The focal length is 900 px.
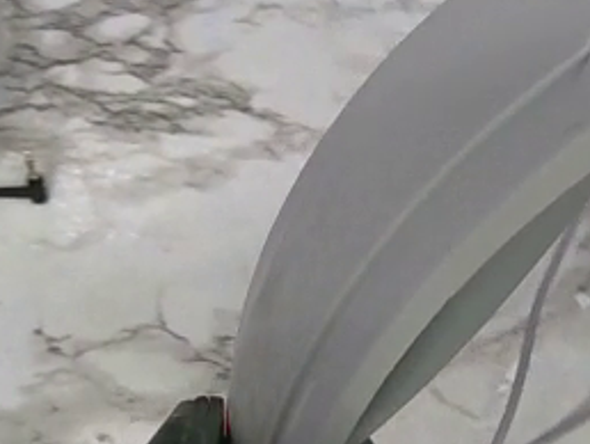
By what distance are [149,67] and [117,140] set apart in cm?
3.3

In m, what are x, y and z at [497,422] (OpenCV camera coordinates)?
(0.091, 0.090, 0.396)

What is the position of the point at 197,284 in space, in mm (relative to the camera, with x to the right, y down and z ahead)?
(-42, 28, 388)

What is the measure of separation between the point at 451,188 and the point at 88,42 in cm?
31.4

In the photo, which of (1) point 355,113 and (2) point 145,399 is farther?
(2) point 145,399

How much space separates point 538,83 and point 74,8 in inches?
12.60

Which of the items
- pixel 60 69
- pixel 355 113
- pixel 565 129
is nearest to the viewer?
pixel 565 129

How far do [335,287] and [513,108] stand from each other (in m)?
0.028

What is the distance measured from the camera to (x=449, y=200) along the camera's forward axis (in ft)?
0.310

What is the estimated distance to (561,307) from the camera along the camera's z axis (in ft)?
1.295

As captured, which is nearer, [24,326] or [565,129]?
[565,129]

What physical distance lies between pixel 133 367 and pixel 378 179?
0.303 metres

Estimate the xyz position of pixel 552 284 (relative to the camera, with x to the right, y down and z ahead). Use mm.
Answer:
(114, 28, 394)

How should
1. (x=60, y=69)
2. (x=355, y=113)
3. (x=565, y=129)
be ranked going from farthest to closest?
(x=60, y=69)
(x=355, y=113)
(x=565, y=129)

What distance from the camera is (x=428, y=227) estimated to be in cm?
9.5

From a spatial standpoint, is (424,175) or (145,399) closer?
(424,175)

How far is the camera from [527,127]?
9.2 centimetres

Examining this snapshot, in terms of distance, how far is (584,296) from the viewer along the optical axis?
395 millimetres

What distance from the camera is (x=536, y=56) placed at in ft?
0.314

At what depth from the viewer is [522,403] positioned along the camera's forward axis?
0.396 meters

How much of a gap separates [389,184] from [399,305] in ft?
0.046

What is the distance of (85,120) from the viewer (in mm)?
384

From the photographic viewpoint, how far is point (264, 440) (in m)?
0.109
